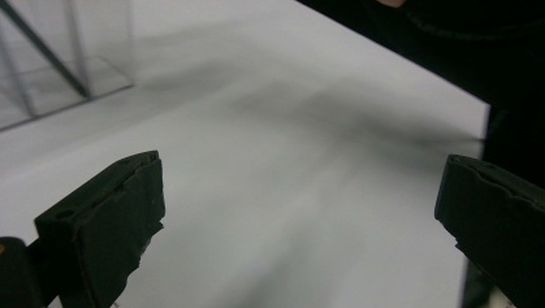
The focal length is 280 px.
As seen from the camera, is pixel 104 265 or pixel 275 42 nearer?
pixel 104 265

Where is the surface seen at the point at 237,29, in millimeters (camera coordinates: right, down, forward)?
(-49, -176, 396)

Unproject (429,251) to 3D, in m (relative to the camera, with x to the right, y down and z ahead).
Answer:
(0.123, 0.076, 0.218)

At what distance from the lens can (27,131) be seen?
0.20 m

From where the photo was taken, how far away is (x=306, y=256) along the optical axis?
0.19 metres

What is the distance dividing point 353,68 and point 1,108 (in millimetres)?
381

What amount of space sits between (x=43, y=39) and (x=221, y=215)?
159mm

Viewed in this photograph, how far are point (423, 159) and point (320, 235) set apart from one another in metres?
0.17

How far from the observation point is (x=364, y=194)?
0.791ft

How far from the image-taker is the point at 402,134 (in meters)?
0.32

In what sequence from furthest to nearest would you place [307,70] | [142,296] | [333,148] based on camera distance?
[307,70] > [333,148] > [142,296]

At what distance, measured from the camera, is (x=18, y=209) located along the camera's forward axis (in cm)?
16.0

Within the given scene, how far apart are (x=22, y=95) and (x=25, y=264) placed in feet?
0.64

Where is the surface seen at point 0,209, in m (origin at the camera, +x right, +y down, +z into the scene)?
(-0.152, 0.031, 0.157)

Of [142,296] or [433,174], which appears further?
[433,174]

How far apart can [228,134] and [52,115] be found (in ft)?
0.43

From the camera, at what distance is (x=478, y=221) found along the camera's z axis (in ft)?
0.24

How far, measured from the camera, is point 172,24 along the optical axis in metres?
0.36

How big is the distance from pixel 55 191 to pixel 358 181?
0.22 m

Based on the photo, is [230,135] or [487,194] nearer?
[487,194]

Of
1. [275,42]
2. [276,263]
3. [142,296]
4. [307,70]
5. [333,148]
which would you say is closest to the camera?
[142,296]

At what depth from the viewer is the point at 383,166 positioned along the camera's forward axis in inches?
10.77

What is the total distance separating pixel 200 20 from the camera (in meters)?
0.39
